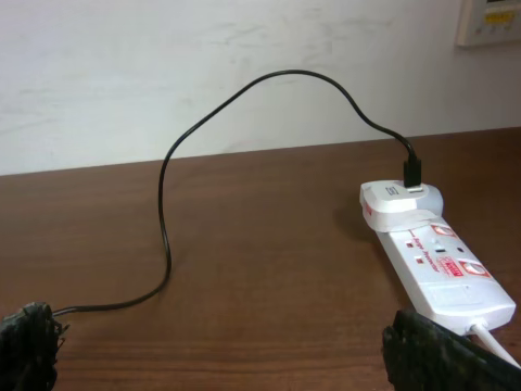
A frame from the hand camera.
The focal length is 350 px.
[INFO] distance from fingertips to the socket at (433, 255) (cm): 29.1
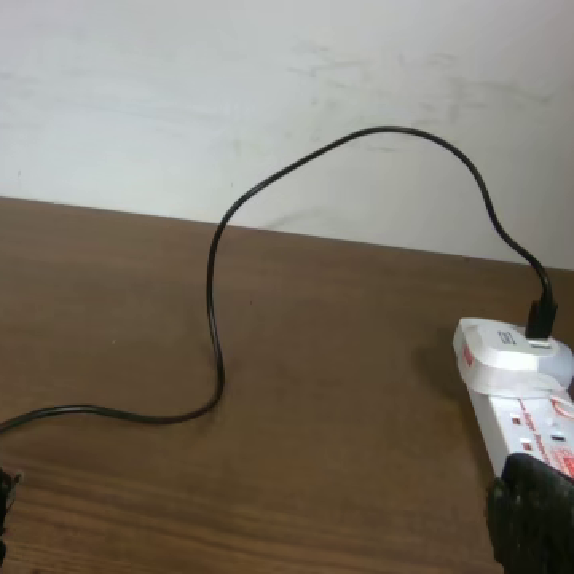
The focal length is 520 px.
[INFO] distance from fingertips to the charger at (212, 311) (cm): 36.0
